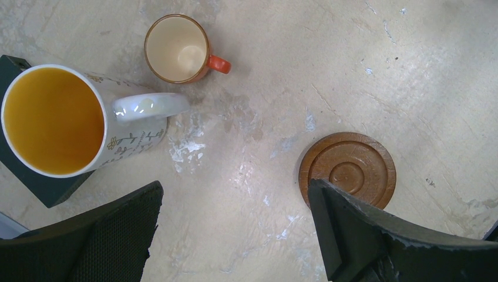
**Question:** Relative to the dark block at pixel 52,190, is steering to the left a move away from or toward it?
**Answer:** Toward

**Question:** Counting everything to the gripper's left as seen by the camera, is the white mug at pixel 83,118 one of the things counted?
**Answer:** Yes

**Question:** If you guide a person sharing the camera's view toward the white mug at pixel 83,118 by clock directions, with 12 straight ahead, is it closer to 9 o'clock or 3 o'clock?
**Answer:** 9 o'clock

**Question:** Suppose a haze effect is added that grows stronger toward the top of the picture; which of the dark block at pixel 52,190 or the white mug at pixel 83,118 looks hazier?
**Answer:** The white mug

